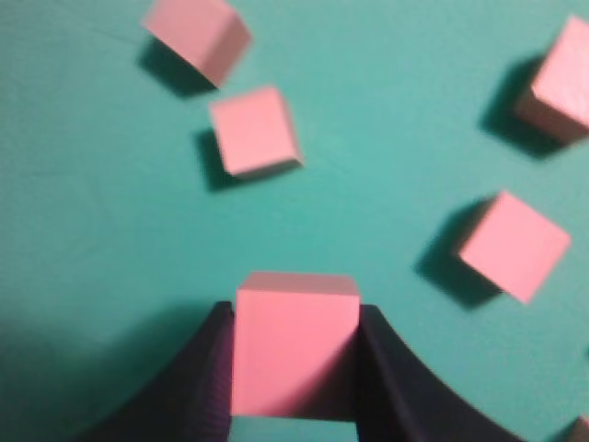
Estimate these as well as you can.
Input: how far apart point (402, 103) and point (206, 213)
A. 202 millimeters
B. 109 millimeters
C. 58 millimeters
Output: B
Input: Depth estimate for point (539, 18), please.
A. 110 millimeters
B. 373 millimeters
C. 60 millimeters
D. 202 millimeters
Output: D
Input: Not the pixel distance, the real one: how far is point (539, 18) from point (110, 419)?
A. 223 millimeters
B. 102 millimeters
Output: A
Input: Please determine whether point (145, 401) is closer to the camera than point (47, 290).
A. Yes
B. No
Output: A
